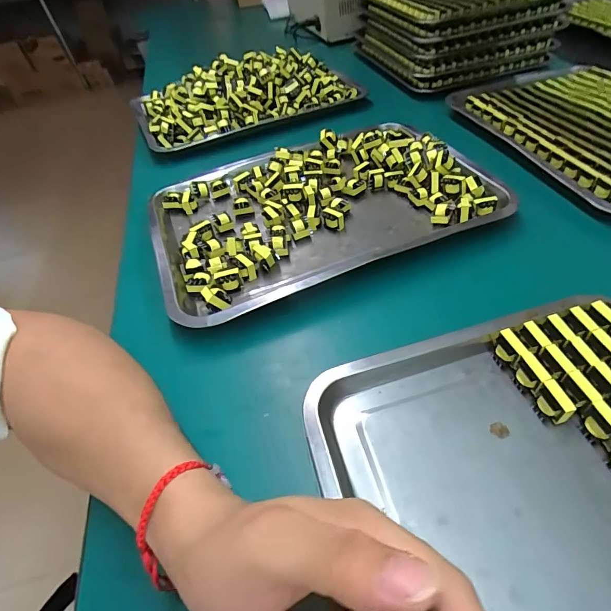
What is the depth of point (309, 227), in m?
0.434
